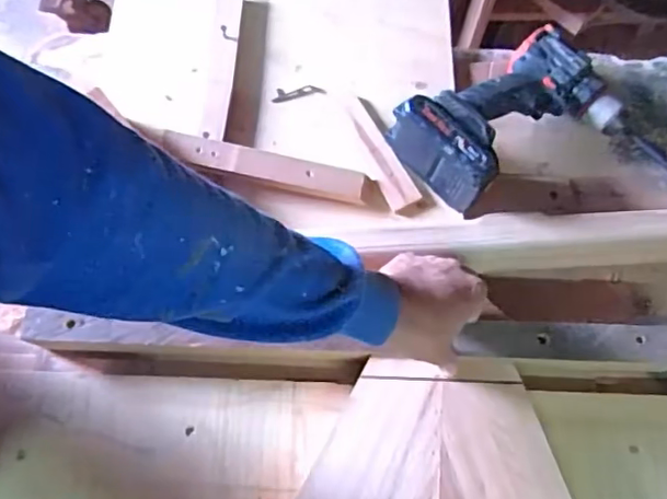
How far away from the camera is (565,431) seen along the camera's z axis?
1.875 ft

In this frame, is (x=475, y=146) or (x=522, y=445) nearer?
(x=522, y=445)

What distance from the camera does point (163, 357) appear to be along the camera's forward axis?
601 millimetres

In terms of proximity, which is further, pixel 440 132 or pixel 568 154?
pixel 568 154

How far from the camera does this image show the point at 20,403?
56.4cm

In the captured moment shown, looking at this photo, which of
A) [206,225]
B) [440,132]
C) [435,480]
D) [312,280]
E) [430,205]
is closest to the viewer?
[206,225]

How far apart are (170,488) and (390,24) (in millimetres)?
560

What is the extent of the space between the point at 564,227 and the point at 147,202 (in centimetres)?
41.2

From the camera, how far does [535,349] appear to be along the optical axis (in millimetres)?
563

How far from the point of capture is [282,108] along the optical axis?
2.237 ft

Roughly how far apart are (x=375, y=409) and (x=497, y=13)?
39.51 inches

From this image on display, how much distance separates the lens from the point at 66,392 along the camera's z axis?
570 millimetres

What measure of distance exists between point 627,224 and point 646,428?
188mm

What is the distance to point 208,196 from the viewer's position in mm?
376

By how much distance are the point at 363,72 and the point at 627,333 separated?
388 mm

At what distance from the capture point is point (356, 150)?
25.92 inches

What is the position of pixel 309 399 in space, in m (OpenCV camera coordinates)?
(-0.022, 0.139, 0.575)

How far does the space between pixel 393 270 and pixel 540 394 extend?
20.3 cm

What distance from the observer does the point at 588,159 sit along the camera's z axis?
68.9cm

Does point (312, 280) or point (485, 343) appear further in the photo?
point (485, 343)

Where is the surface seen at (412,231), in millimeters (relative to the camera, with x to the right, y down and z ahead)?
(74, -17, 585)

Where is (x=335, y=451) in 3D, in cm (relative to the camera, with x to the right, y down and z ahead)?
(0.2, 17.4, 53.8)

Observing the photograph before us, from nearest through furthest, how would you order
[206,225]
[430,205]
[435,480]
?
1. [206,225]
2. [435,480]
3. [430,205]
